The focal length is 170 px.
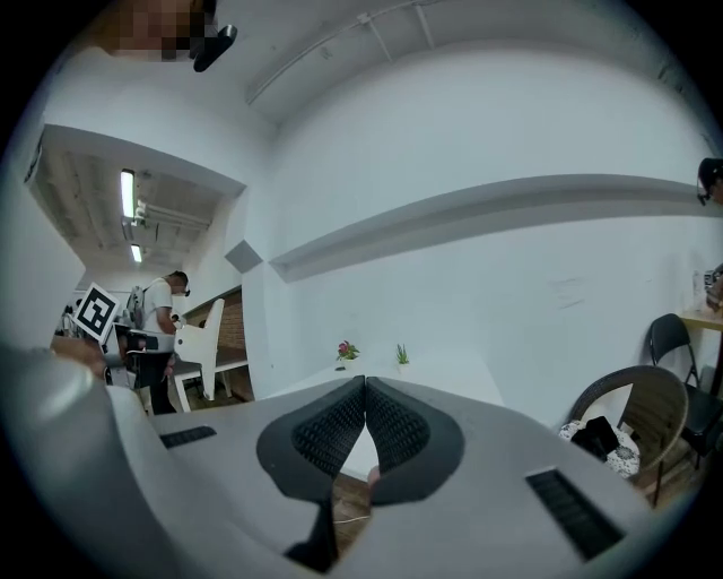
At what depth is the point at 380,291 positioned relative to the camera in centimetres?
94.4

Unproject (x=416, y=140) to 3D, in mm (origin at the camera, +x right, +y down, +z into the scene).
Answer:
(276, -785, 696)

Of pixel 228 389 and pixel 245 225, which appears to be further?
pixel 228 389

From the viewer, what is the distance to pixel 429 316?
0.812m

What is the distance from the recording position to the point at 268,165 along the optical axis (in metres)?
1.318

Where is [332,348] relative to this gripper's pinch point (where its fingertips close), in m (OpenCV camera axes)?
(-0.194, 0.325, 0.978)

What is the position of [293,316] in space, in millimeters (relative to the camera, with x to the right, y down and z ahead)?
(-553, 193, 1285)

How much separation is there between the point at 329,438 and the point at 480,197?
97.2 centimetres

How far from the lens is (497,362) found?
2.105 ft

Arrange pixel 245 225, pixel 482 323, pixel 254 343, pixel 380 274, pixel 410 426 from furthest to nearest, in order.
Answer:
pixel 254 343, pixel 245 225, pixel 380 274, pixel 482 323, pixel 410 426

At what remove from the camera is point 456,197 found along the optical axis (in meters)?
0.665

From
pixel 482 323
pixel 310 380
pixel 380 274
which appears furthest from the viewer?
pixel 380 274

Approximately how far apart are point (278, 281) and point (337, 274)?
1.756ft

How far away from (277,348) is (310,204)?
105.8 cm

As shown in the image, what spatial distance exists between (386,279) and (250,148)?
178.0 centimetres

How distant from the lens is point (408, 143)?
2.349 ft

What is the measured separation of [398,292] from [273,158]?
1779 millimetres

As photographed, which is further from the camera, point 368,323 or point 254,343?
point 254,343

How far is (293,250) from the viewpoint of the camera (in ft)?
3.575

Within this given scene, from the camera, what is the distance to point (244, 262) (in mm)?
1255

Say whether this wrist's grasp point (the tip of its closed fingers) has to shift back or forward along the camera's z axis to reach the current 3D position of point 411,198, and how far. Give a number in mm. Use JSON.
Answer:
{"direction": "forward", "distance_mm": 600}

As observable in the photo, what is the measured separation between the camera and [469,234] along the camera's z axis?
0.732m

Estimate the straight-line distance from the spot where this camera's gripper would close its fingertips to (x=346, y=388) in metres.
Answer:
0.014

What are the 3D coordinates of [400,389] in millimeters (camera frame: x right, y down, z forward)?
(21, 55, 88)

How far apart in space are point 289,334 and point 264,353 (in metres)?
0.243

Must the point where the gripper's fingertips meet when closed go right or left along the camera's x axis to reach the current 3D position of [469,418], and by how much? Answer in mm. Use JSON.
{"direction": "right", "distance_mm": 51}

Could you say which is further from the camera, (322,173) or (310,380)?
(322,173)
